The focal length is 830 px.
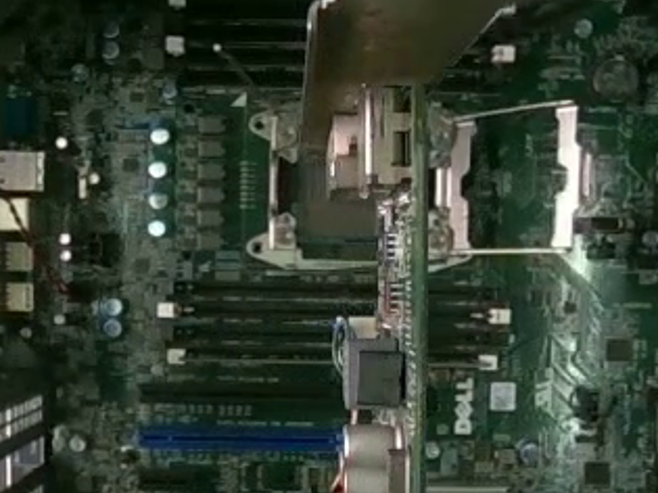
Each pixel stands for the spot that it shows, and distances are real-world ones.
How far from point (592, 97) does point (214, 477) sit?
0.25 metres

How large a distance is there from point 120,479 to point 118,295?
86 millimetres

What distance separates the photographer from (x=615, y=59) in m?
0.38

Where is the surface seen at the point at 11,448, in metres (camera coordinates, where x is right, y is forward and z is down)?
(-0.128, 0.321, 0.081)

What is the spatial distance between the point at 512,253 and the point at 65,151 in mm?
208

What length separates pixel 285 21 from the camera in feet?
1.25

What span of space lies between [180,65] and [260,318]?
0.12 metres

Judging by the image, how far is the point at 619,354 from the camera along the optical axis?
1.246 feet

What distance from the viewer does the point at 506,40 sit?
0.38 metres

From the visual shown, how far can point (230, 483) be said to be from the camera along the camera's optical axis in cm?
37.3

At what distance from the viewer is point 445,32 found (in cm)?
10.9

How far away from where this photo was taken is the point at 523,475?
1.238ft

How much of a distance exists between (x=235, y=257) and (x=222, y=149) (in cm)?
4.9

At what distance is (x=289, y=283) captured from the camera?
378mm

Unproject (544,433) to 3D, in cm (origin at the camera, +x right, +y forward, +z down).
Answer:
(10.0, 37.8, 8.7)

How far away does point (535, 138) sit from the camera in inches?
15.18

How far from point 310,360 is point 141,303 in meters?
0.08

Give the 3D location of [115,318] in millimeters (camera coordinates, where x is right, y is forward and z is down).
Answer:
(-98, 374, 33)
